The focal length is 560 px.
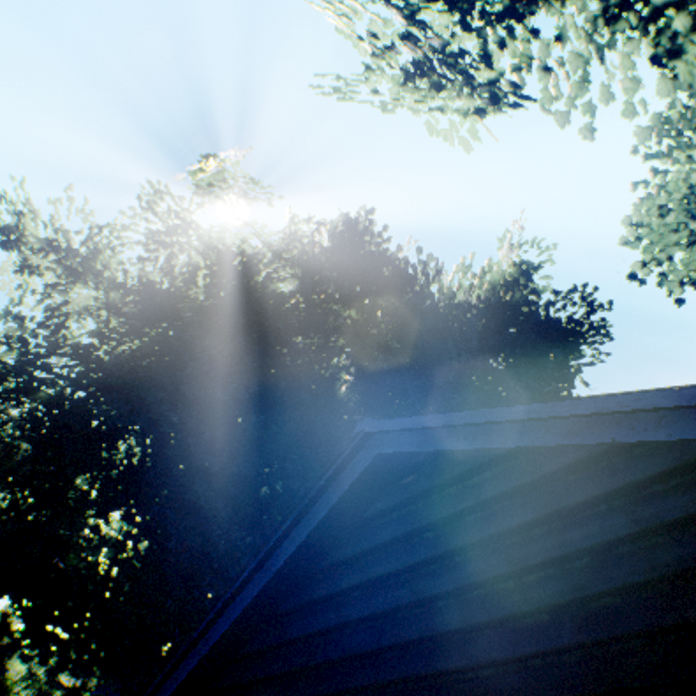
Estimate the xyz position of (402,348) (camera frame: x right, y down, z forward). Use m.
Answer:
(2.22, 0.07, 22.04)

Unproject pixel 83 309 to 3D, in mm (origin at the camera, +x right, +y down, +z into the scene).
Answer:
(-9046, -1267, 21096)

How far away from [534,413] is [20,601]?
19094 mm

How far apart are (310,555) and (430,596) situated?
121cm

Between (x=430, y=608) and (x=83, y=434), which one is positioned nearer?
(x=430, y=608)

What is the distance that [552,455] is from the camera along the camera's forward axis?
3233mm

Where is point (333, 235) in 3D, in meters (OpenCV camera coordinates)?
(-0.45, -4.39, 22.73)

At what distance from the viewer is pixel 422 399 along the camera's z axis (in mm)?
22780

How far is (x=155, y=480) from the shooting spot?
18.6 m

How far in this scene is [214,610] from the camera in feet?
15.3

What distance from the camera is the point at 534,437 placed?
2.77 m

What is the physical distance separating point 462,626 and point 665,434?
1.94 metres

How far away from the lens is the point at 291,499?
20.0 metres

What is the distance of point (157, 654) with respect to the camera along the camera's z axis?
19115 mm

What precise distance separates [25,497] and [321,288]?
42.3 feet

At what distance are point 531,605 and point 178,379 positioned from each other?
18.8m

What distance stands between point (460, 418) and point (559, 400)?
627 millimetres

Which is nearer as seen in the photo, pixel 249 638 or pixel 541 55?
pixel 249 638

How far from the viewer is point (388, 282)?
70.9ft

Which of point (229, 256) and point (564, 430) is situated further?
point (229, 256)

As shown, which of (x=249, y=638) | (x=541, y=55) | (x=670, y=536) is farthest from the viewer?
(x=541, y=55)

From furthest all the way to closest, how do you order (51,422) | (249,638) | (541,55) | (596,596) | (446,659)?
(51,422) → (541,55) → (249,638) → (446,659) → (596,596)

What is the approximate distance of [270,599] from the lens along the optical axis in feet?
15.9
